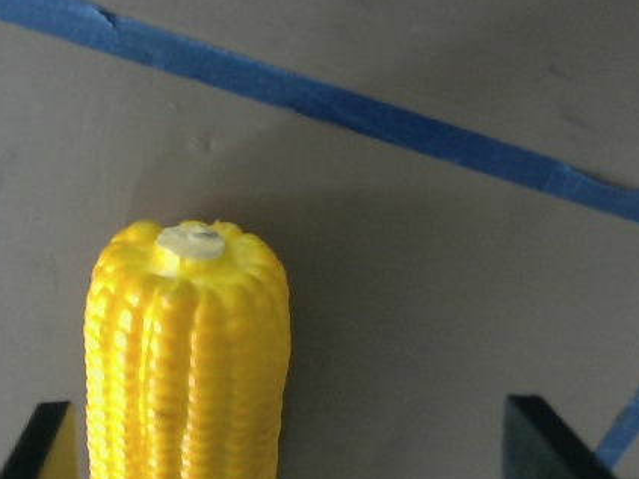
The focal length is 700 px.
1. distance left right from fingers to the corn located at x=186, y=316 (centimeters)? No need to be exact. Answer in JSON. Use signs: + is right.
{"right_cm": -2}
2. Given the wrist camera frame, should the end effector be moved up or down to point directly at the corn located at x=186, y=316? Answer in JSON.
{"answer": "up"}
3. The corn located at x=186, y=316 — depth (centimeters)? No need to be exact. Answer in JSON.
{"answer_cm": 15}
